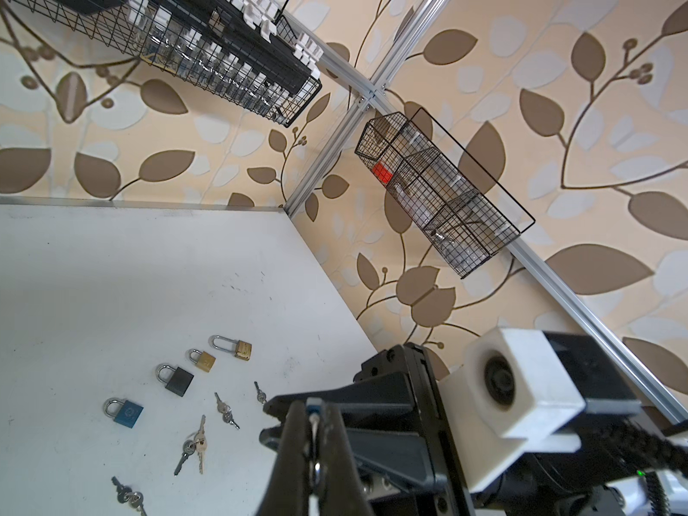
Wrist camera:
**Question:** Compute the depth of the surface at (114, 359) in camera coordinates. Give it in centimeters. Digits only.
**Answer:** 37.4

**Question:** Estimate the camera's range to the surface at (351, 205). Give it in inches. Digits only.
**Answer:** 34.4

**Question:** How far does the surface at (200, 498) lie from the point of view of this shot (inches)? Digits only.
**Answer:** 13.8

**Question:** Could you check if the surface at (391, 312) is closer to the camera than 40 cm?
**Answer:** no

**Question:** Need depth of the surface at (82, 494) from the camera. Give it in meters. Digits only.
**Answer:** 0.284

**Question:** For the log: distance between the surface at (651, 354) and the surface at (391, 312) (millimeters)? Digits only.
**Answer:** 494

